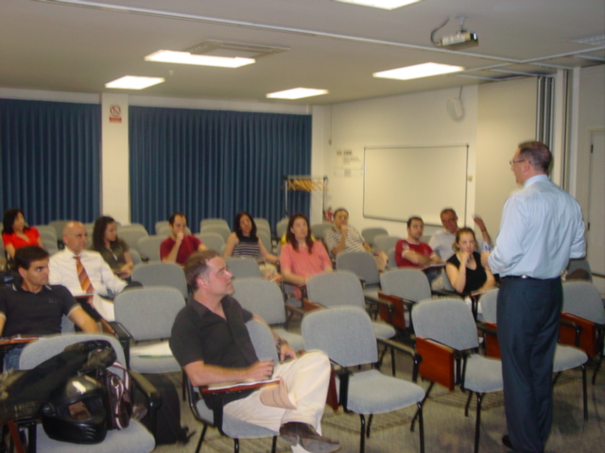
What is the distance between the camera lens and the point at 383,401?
3.33 metres

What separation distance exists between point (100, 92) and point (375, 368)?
8121mm

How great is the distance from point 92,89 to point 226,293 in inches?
298

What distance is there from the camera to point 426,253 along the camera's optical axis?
6.50m

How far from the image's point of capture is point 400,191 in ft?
34.4

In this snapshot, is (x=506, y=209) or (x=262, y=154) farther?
(x=262, y=154)

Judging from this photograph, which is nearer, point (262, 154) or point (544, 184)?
point (544, 184)

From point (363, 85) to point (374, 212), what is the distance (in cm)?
271

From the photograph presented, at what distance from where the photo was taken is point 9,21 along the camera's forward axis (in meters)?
5.14

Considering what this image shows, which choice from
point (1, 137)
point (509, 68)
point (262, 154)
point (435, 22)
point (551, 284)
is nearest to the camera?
point (551, 284)

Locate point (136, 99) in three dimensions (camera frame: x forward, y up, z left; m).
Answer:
(10.90, 2.24, 2.92)

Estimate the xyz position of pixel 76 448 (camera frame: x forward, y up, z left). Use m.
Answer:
(2.76, -0.99, 1.01)

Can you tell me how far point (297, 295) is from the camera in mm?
5699

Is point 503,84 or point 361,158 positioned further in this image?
point 361,158

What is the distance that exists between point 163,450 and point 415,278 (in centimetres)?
263

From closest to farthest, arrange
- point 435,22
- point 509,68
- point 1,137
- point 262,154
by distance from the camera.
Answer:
point 435,22
point 509,68
point 1,137
point 262,154

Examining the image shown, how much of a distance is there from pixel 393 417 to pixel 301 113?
8900mm

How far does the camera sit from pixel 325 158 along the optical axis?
12.5m

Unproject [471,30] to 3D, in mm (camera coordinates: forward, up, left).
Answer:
(5461, 1733, -1491)

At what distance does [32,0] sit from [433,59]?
421cm

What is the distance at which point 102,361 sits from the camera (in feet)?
9.79

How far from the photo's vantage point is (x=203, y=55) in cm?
668

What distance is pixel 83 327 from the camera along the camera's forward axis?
3.91 metres
